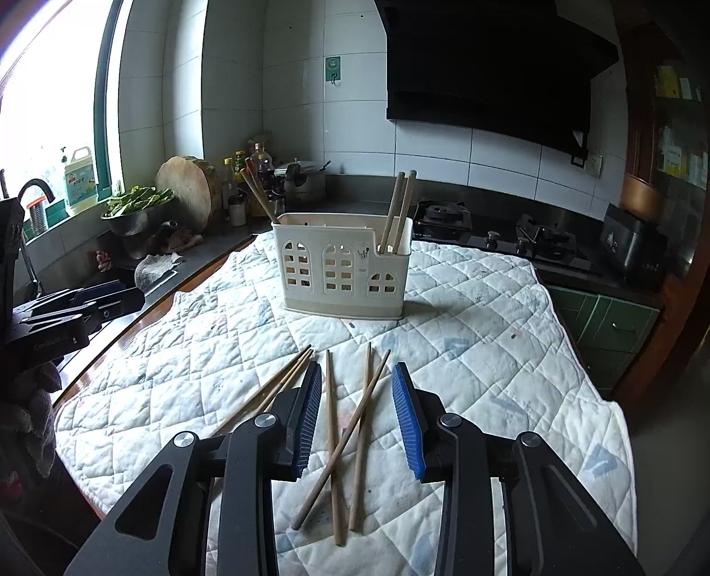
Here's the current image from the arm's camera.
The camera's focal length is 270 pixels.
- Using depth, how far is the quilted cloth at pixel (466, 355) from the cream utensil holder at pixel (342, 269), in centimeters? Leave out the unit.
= 20.7
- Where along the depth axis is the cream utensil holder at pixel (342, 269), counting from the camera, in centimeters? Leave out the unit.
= 37.4
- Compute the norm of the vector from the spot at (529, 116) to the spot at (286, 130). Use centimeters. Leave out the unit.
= 109.3
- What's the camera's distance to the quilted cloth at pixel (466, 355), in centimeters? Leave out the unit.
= 34.6
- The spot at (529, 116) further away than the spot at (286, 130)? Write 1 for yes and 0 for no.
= 0
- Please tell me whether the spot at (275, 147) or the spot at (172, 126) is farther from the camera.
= spot at (275, 147)
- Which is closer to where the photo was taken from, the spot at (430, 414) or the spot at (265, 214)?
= spot at (430, 414)
